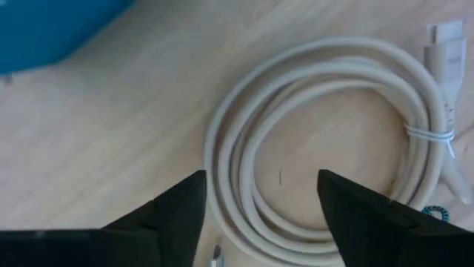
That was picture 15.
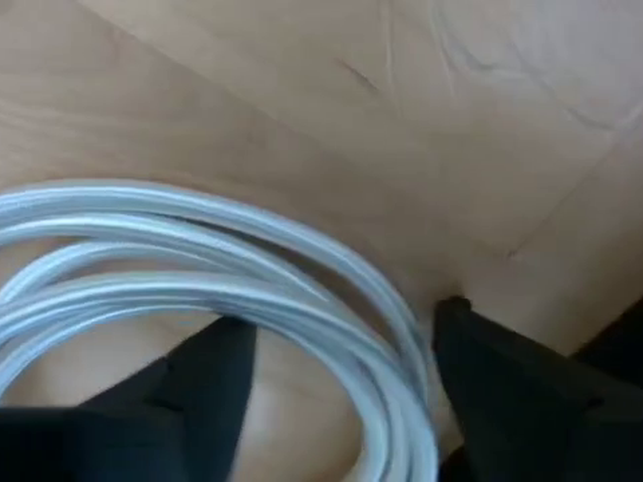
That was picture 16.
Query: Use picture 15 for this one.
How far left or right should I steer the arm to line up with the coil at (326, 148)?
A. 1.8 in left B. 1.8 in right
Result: B
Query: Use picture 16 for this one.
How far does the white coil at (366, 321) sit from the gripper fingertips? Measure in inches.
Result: 0.4 in
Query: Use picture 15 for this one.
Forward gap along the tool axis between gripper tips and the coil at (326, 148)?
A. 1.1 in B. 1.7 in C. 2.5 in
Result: B
